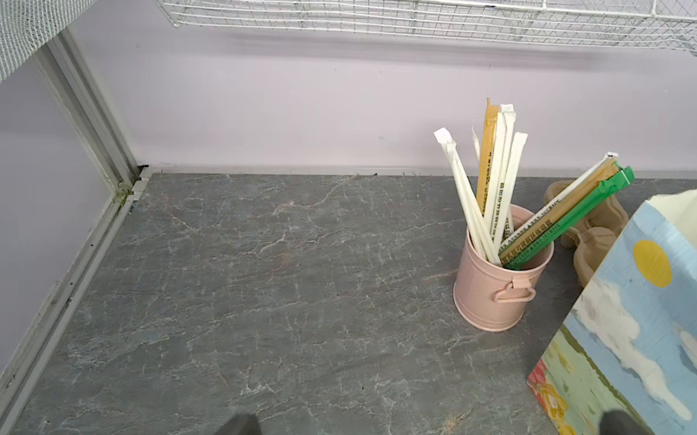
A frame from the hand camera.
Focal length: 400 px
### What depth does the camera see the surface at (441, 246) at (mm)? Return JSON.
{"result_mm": 550}

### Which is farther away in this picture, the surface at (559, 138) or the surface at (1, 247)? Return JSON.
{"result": "surface at (559, 138)"}

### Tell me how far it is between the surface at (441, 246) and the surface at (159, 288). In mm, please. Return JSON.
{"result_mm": 359}

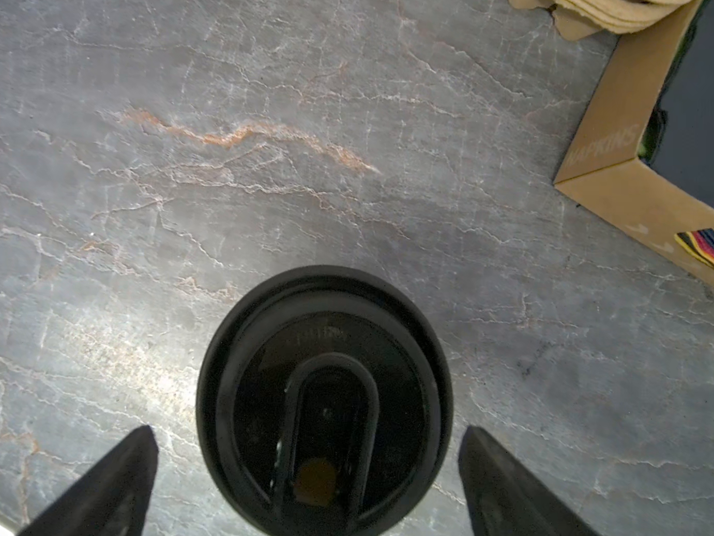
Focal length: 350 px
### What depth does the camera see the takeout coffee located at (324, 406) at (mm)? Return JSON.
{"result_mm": 114}

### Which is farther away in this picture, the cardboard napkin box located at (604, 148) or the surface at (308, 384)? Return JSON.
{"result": "cardboard napkin box located at (604, 148)"}

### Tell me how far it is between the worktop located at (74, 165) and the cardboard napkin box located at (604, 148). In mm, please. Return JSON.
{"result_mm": 334}

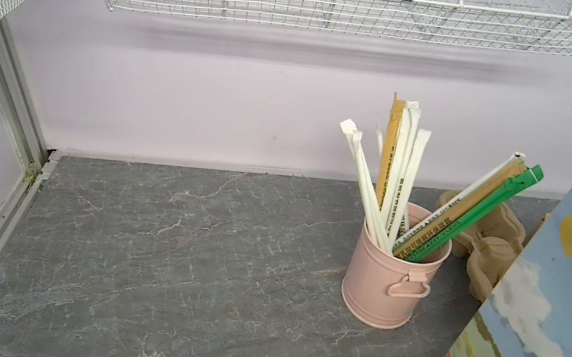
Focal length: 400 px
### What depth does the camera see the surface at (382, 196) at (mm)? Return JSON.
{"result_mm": 464}

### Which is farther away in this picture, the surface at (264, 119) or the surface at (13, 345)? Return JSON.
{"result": "surface at (264, 119)"}

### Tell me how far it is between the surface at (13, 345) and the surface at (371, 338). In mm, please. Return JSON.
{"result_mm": 404}

